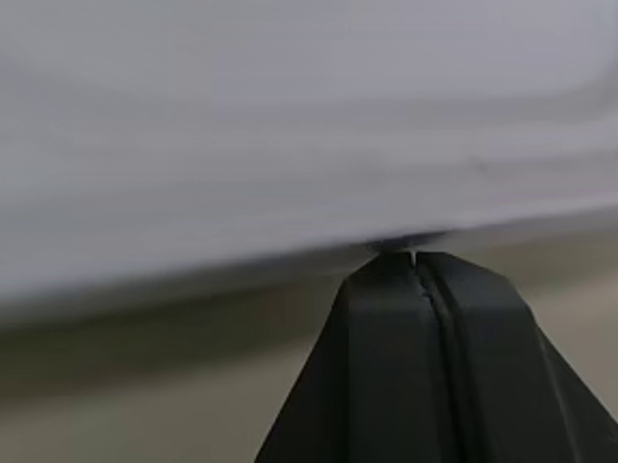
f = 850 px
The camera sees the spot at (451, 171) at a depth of 109 mm.
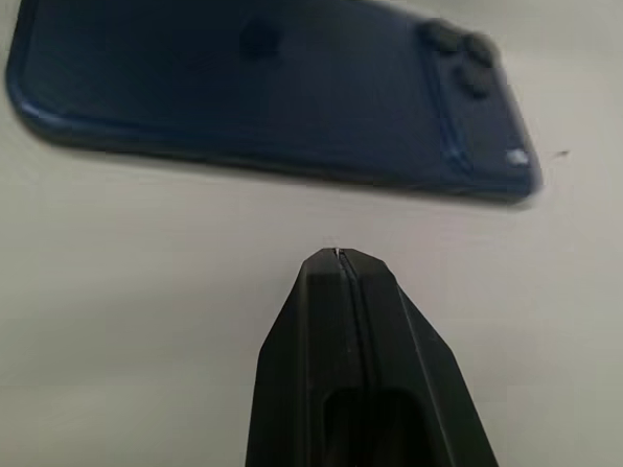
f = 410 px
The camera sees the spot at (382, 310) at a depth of 68 mm.
